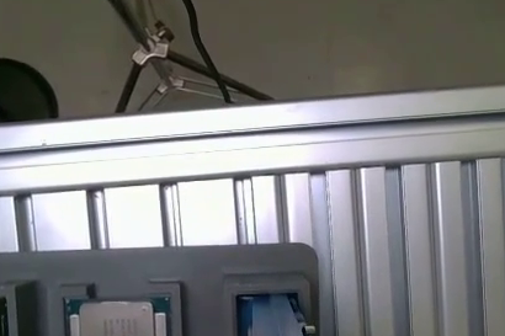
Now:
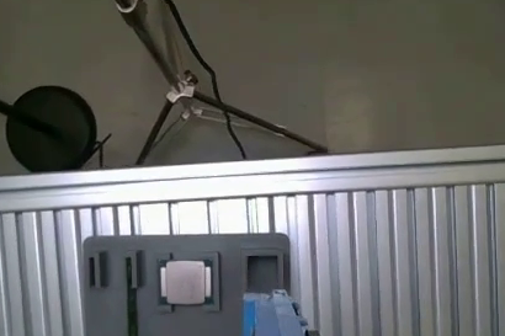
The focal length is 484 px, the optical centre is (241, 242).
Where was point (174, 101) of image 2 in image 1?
[142, 63]
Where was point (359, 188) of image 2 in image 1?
[444, 157]
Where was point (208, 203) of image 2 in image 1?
[163, 189]
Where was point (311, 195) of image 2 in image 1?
[354, 170]
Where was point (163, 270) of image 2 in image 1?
[74, 319]
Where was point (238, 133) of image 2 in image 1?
hidden
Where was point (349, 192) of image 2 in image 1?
[425, 165]
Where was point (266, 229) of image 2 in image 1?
[272, 236]
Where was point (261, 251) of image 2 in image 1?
[263, 280]
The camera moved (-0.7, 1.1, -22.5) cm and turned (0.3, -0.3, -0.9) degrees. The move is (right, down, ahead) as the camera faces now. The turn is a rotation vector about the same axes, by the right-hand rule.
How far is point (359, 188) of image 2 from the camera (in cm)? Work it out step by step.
In image 1: (444, 157)
Lens distortion: small
Without the rotation = (444, 157) rotated by (-0.3, 0.3, 0.9) degrees = (448, 163)
Shift in x = 448 - 359 = 89 px
Pixels from centre = 448 - 241 = 207 px
Depth = (focal length · move right - pixels from centre · move ahead) / shift = (484 · (-0.7) - 207 · (-22.5)) / 89 = (-338.8 - (-4657.5)) / 89 = 4318.7 / 89 = 48.5 cm
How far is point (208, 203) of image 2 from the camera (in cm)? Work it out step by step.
In image 1: (163, 189)
Lens distortion: small
Without the rotation = (163, 189) rotated by (-0.3, 0.3, 0.9) degrees = (166, 190)
Shift in x = 166 - 208 = -42 px
Pixels from centre = 166 - 241 = -75 px
Depth = (focal length · move right - pixels from centre · move ahead) / shift = (484 · (-0.7) - (-75) · (-22.5)) / (-42) = (-338.8 - 1687.5) / (-42) = -2026.3 / (-42) = 48.2 cm
